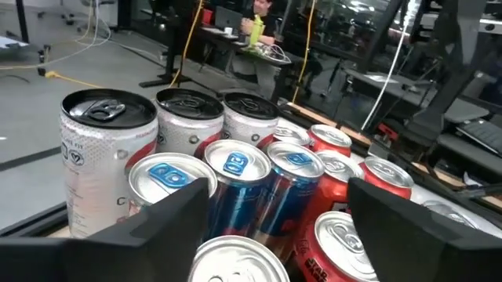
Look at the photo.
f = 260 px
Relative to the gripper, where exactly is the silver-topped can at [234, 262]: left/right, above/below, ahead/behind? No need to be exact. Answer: left: 2 cm, down: 5 cm, forward: 1 cm
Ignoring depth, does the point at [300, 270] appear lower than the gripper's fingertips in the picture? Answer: yes
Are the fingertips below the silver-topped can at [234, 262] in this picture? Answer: no
